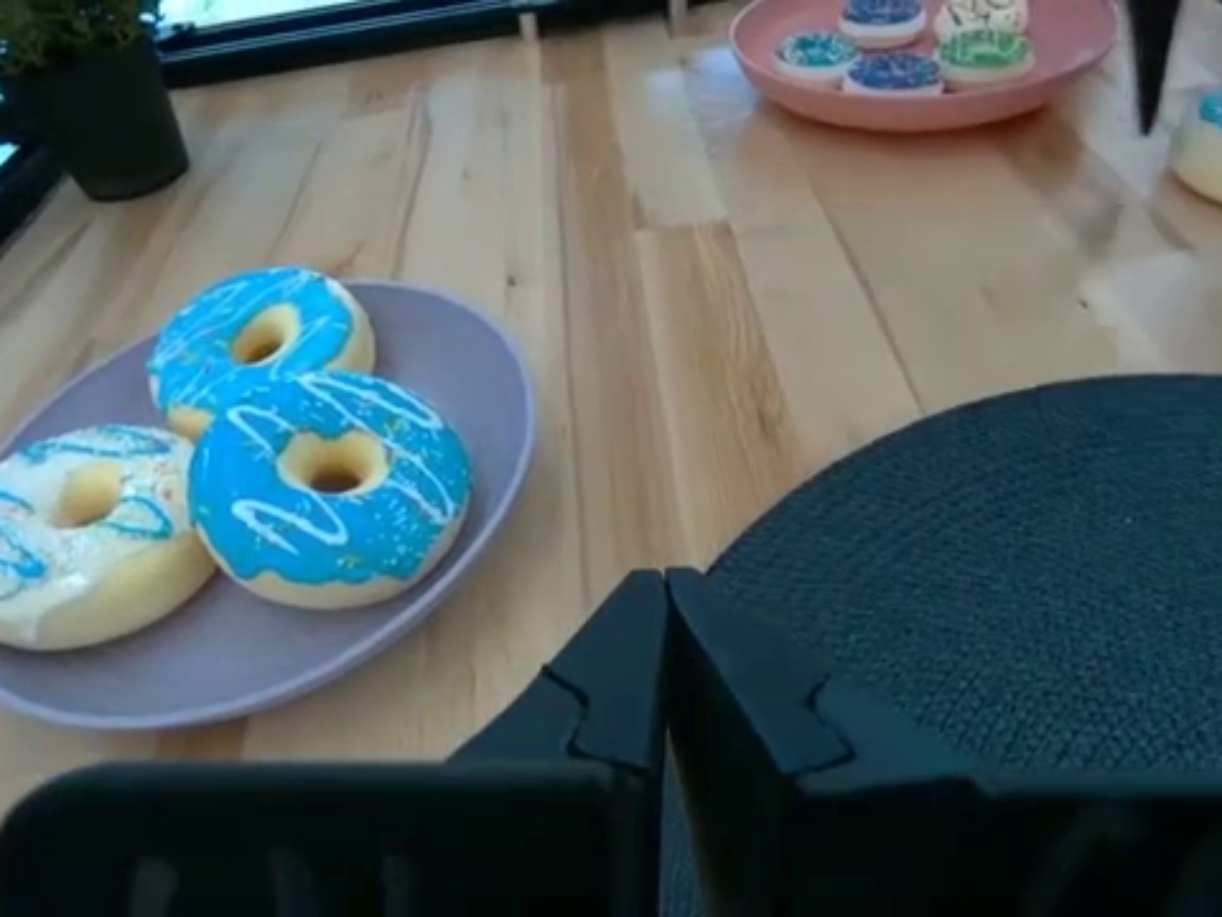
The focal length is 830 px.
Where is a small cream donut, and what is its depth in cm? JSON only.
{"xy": [70, 548], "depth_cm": 23.6}
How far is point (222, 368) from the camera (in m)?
0.295
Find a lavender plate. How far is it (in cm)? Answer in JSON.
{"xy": [240, 650], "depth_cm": 24.2}
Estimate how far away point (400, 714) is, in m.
0.229
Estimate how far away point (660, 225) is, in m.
0.390
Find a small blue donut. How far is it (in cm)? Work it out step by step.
Position in the image: (329, 480)
Endpoints: (189, 490), (469, 490)
Apparent size = 469 - 189 = 280 px
Real size ~ 8.0 cm
Depth = focal length * real size / apparent size = 830 * 8.0 / 280 = 23.7 cm
